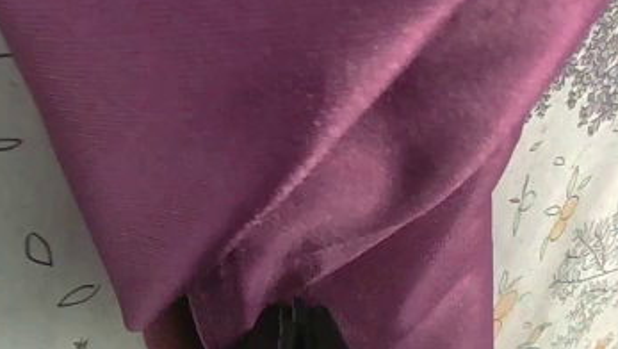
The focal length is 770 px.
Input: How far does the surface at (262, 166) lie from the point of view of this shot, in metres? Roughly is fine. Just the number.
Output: 0.12
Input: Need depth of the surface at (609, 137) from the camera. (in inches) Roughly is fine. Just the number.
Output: 9
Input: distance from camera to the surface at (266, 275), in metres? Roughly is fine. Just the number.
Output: 0.14
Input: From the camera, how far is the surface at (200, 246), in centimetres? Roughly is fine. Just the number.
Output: 12
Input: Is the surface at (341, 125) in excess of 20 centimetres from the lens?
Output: No.
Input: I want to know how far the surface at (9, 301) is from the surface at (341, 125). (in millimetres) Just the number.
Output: 55
